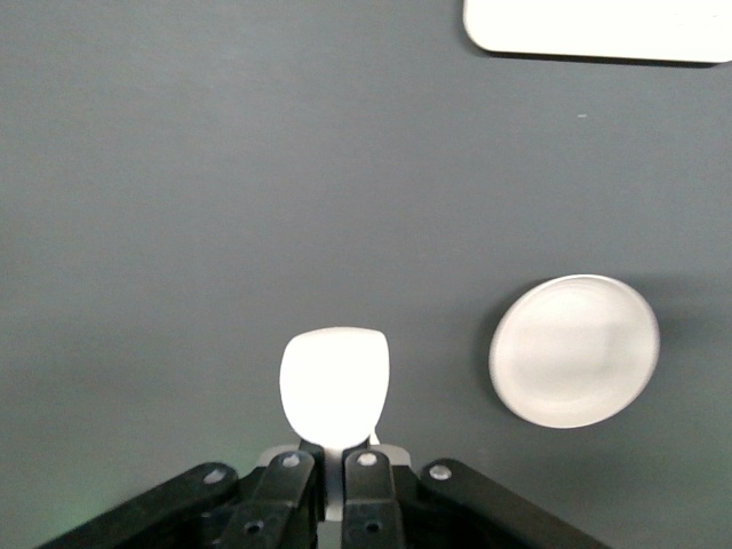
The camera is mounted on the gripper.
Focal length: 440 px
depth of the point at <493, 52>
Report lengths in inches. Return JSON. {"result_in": 18.3}
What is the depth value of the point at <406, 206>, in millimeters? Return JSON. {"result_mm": 502}
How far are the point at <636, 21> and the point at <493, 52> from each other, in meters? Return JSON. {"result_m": 0.151}
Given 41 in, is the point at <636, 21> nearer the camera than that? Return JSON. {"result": true}
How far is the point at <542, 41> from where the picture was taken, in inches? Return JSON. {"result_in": 18.1}
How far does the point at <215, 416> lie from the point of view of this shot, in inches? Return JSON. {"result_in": 22.2}
